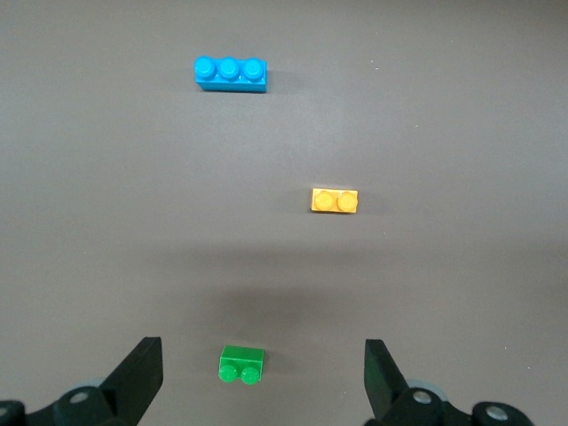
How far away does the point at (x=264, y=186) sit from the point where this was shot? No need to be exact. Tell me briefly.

512 millimetres.

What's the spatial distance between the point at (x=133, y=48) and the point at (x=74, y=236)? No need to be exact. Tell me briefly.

They're about 289 millimetres apart.

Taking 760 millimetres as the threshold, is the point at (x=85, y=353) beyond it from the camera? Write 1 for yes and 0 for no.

0

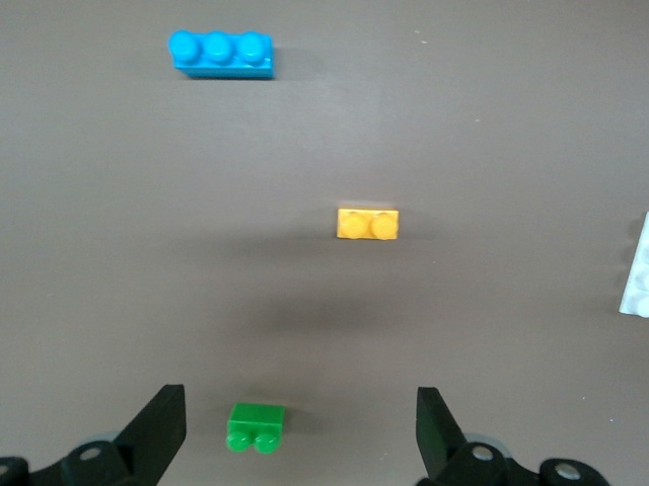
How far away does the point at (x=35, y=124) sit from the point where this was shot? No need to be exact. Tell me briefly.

420 millimetres.

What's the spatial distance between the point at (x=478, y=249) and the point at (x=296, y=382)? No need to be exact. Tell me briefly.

They're about 275 millimetres apart.

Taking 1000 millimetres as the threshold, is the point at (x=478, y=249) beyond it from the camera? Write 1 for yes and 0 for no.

0

